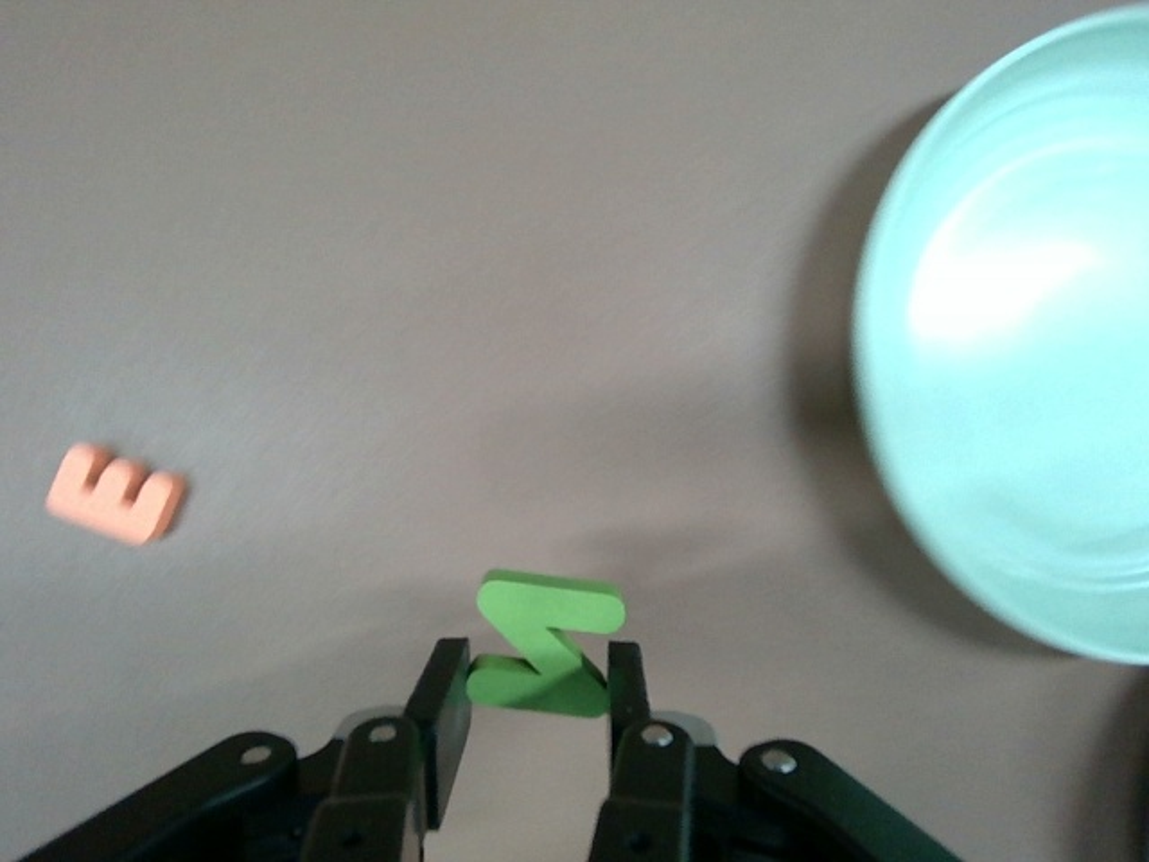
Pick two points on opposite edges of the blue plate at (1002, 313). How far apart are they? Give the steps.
True size ≈ 16.3 cm
Edges: (1001, 60), (1001, 618)
Apparent size = 618 − 60 = 558 px
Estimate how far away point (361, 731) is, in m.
0.12
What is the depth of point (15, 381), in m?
0.20
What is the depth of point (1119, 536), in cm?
22.9
